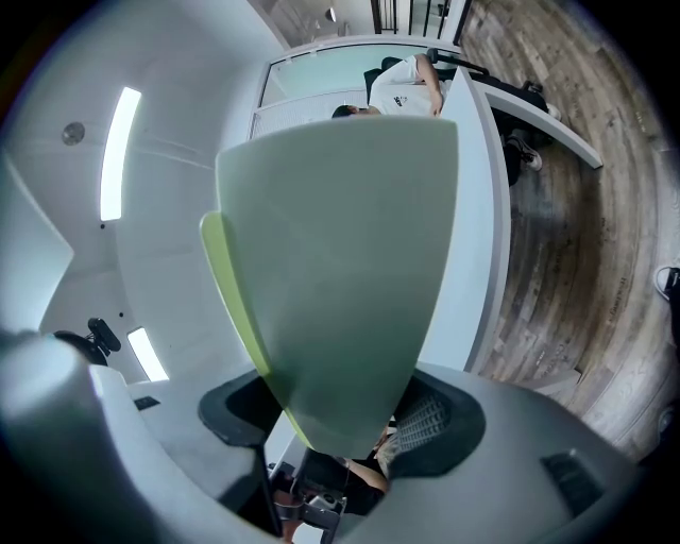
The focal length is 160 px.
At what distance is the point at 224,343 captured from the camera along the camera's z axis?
2.017m

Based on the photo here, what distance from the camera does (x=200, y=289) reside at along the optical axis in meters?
1.826

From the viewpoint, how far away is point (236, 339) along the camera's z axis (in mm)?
1935

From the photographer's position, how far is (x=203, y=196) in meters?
1.584
